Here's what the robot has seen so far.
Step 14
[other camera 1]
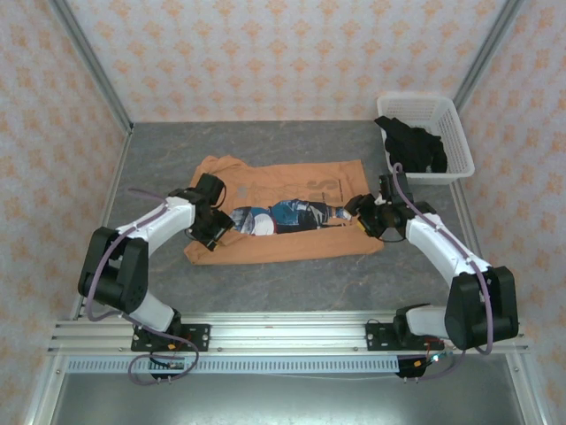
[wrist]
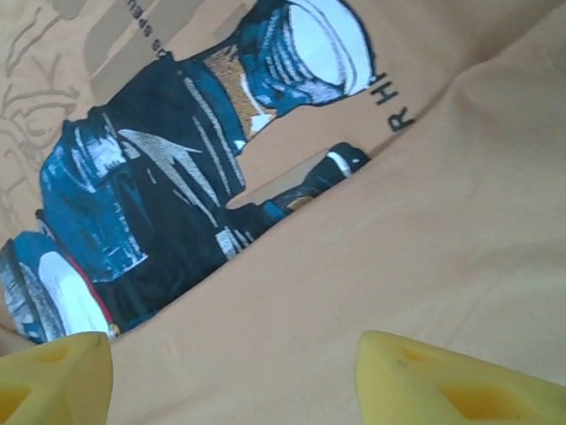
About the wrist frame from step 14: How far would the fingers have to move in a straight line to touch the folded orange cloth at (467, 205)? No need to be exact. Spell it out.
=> Ten centimetres
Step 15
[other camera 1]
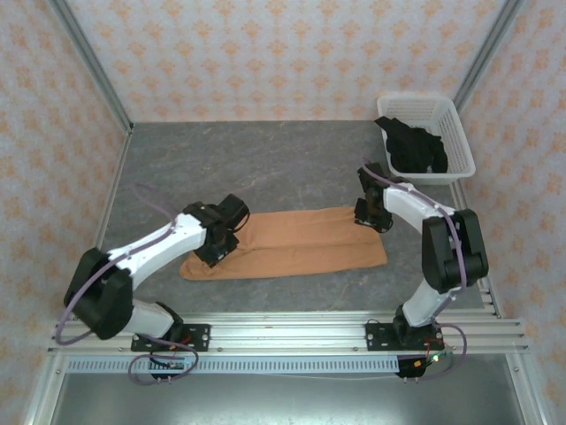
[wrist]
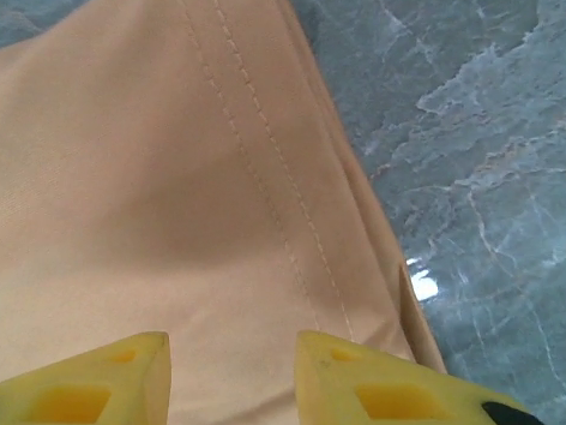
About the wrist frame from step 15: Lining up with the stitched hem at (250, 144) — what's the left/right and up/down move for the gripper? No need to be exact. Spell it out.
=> Zero centimetres right / four centimetres up
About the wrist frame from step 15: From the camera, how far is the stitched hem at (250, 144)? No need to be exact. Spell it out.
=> Nine centimetres
